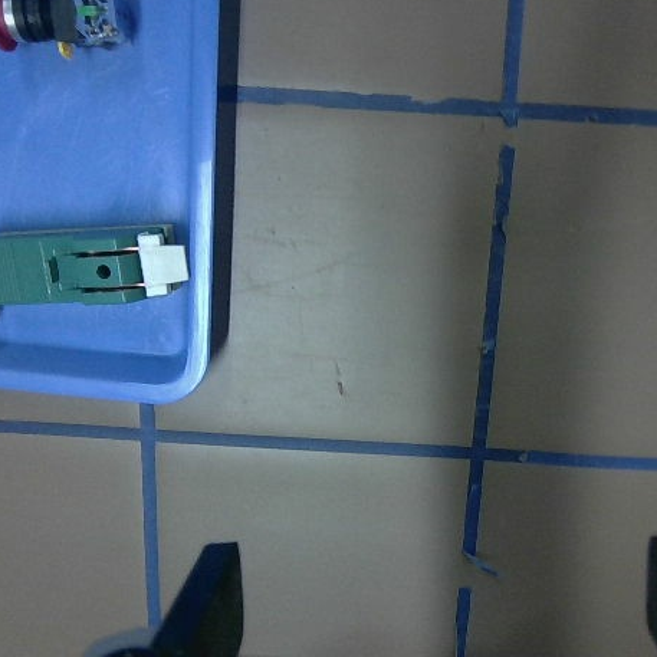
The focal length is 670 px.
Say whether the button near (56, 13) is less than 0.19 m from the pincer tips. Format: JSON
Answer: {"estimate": false}
